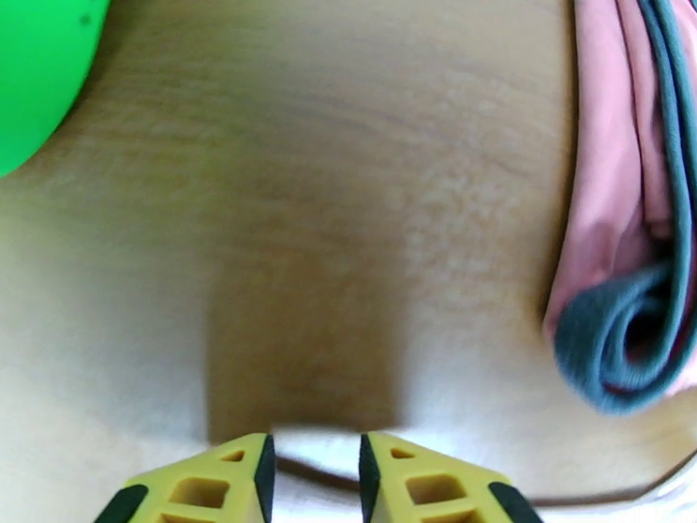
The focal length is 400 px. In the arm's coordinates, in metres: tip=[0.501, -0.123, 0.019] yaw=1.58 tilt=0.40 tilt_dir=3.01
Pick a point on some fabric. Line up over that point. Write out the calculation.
Fabric: at (627, 316)
Where the gripper would land: (330, 429)
Offset right in the image ≈ 0.071 m
Offset up in the image ≈ 0.033 m
Image right, in the arm's axes = (cos(yaw), sin(yaw)) = (cos(1.58), sin(1.58)) = (-0.009, 1.000)
Image up, in the arm's axes = (-sin(yaw), cos(yaw)) = (-1.000, -0.009)
Move = offset right * image right + offset up * image up = 0.071 * (-0.009, 1.000) + 0.033 * (-1.000, -0.009) = (-0.034, 0.071) m
Target = tip + move = (0.501, -0.123) + (-0.034, 0.071) = (0.467, -0.052) m
Length of the move = sqrt((-0.034)^2 + 0.071^2) = 0.079 m
Lined up before the move (within 0.02 m)? 0.079 >= 0.02, so no
